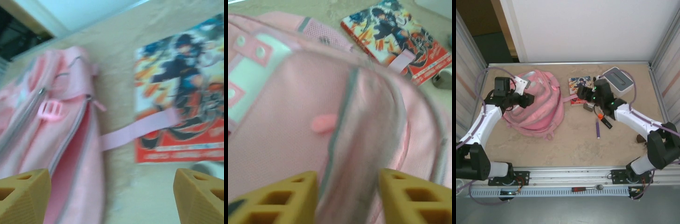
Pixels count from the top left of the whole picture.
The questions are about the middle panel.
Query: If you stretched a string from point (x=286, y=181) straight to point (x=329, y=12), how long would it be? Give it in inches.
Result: 15.8 in
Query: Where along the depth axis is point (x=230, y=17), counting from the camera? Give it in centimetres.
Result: 25.7 cm
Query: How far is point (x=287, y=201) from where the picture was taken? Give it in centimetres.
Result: 7.5 cm
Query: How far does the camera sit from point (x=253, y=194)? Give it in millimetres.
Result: 70 mm
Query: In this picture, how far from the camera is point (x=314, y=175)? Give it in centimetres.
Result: 8.8 cm
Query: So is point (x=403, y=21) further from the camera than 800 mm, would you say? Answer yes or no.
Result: no
